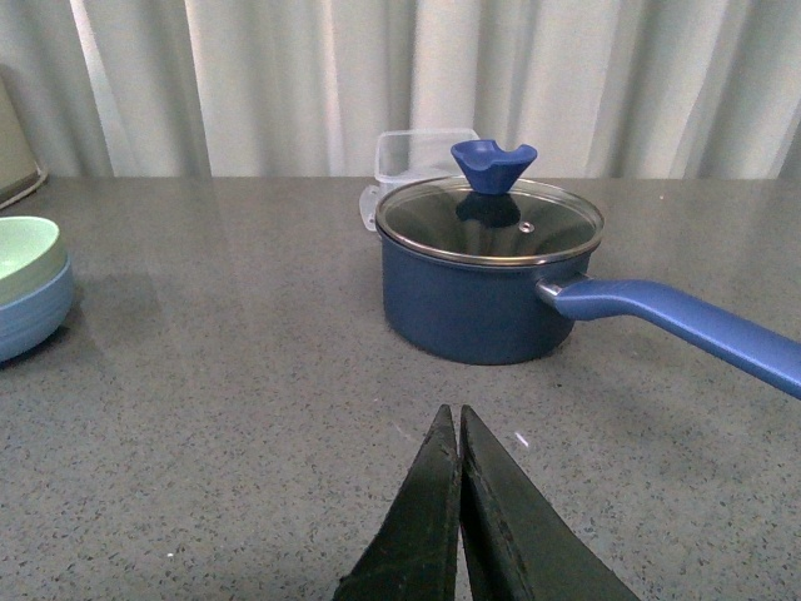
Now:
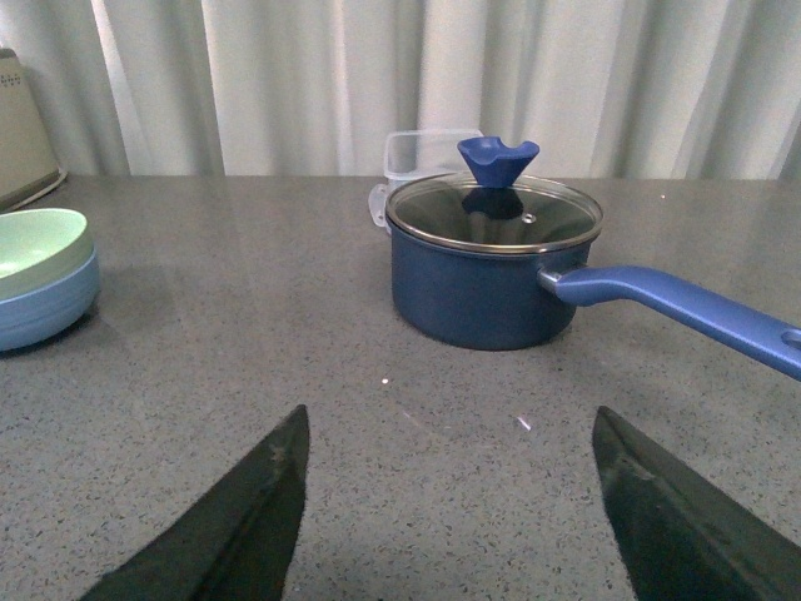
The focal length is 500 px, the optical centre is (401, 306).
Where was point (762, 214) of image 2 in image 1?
[763, 215]
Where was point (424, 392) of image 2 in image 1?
[417, 412]
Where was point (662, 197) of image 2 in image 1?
[661, 198]
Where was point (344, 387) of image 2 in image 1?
[333, 407]
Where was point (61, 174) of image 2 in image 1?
[41, 176]
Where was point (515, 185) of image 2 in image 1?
[511, 190]
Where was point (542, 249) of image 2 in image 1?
[541, 261]
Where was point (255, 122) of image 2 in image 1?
[243, 121]
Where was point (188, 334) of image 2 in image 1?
[168, 349]
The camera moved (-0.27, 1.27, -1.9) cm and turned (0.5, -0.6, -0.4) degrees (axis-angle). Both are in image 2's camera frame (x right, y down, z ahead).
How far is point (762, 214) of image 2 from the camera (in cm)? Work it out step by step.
Match in image 1: (763, 215)
Lens distortion: small
With the camera's turn undone = (763, 215) rotated by (-0.5, 0.6, 0.4) degrees = (771, 221)
Disparity in x = 771 - 762 = 9 px, too small to triangulate
Estimated depth ~ 64.2 cm
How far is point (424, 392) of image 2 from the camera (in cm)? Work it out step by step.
Match in image 1: (417, 412)
Lens distortion: small
With the camera's turn undone = (417, 412) rotated by (-0.5, 0.6, 0.4) degrees = (422, 417)
Disparity in y = 417 - 392 = 25 px
Pixels from centre = 417 - 306 = 111 px
Depth = (focal length * move down - pixels from centre * move ahead) / disparity = (500 * 1.27 - 111 * (-1.9)) / 25 = (635 - (-210.9)) / 25 = 845.9 / 25 = 33.8 cm
